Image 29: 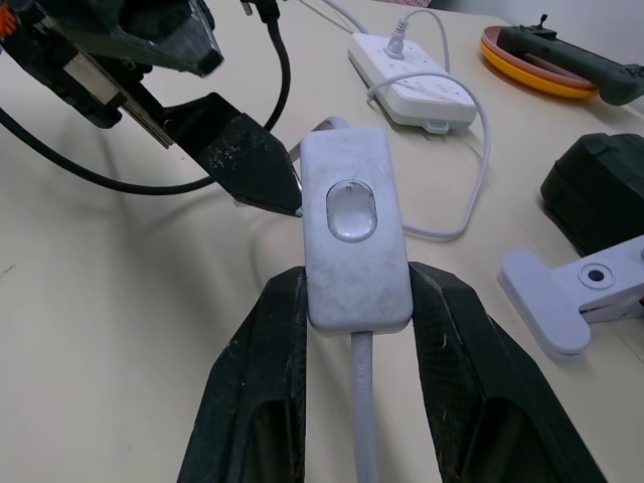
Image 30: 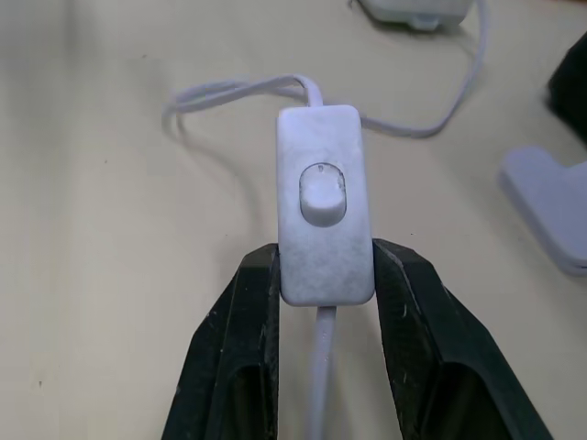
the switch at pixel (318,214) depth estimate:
9.1 cm
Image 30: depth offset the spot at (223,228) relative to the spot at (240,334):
9.9 cm
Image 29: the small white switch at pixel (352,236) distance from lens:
9.6 cm
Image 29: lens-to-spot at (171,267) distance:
21.6 cm
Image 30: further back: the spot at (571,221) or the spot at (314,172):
the spot at (571,221)
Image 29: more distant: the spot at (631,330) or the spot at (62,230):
the spot at (631,330)
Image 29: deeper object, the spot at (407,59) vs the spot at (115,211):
the spot at (407,59)
